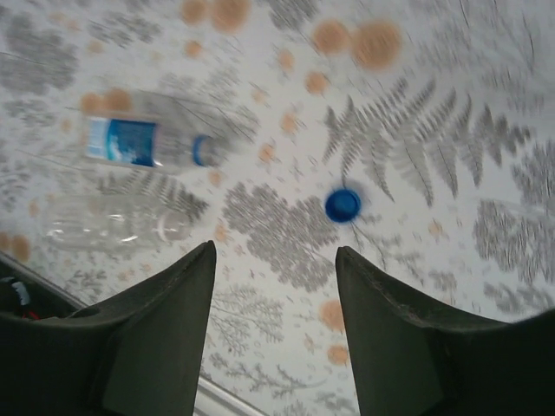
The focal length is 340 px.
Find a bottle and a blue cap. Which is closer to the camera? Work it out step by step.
Bottle: pixel (95, 223), depth ~ 42.3 cm
Blue cap: pixel (343, 203), depth ~ 29.8 cm
Comparison: 29.8 < 42.3
Closer: blue cap
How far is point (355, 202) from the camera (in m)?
0.294
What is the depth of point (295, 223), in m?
0.324
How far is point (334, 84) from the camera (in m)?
0.298
